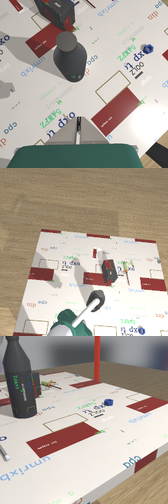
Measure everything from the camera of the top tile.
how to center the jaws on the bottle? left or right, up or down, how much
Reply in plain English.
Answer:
I'd say 1 inch to the left and 3 inches up.
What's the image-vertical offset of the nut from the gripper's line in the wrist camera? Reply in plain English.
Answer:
Nudge it 3 inches up.
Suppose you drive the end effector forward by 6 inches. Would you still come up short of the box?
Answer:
Yes
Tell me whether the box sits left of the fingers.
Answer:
Yes
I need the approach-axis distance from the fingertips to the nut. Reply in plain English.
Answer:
10 inches in the pointing direction.
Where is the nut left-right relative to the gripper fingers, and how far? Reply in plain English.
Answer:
9 inches to the right, approximately.
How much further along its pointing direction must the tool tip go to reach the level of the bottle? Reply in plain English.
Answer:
2 inches forward.
